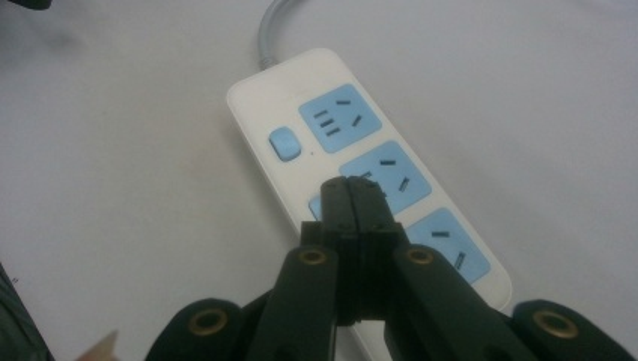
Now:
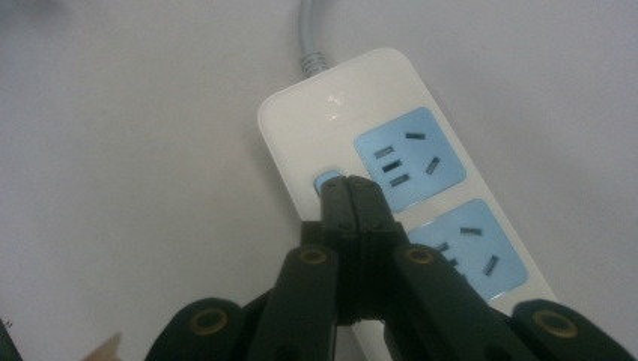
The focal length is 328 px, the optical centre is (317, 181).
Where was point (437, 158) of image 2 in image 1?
[360, 116]
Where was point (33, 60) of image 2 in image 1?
[49, 79]
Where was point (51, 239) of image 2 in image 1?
[56, 210]
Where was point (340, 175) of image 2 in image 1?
[289, 131]
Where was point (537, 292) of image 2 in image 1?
[440, 201]
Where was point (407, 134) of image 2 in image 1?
[337, 101]
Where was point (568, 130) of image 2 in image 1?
[467, 105]
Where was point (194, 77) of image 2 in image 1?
[179, 84]
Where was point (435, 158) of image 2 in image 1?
[359, 116]
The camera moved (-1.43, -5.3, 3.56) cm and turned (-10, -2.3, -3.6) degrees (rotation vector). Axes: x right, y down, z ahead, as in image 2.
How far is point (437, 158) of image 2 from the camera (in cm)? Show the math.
Match in image 1: (360, 116)
Lens distortion: small
Without the rotation = (360, 116) rotated by (10, 2.3, 3.6) degrees = (382, 57)
Shift in y = 57 - 158 = -101 px
Pixels from centre = 57 - 181 = -124 px
Depth = (focal length * move down - pixels from centre * move ahead) / shift = (328 * (-5.3) - (-124) * 3.56) / (-101) = (-1738.4 - (-441.44)) / (-101) = -1296.96 / (-101) = 12.8 cm
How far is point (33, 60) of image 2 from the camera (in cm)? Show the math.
Match in image 1: (49, 79)
Lens distortion: small
Without the rotation = (49, 79) rotated by (10, 2.3, 3.6) degrees = (60, -1)
Shift in y = -1 - 60 = -61 px
Pixels from centre = -1 - 181 = -182 px
Depth = (focal length * move down - pixels from centre * move ahead) / shift = (328 * (-5.3) - (-182) * 3.56) / (-61) = (-1738.4 - (-647.92)) / (-61) = -1090.48 / (-61) = 17.9 cm
